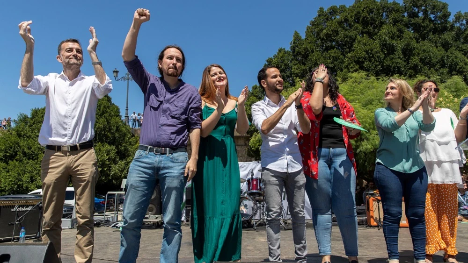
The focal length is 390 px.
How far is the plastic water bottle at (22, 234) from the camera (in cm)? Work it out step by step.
Opposite edges: (23, 226), (21, 243)
Actual size ≈ 29.4 cm
Size in the image = √((23 − 21)² + (243 − 226)²) = 17 px
Depth = focal length × actual size / size in the image = 390 × 29.4 / 17 = 674.5 cm
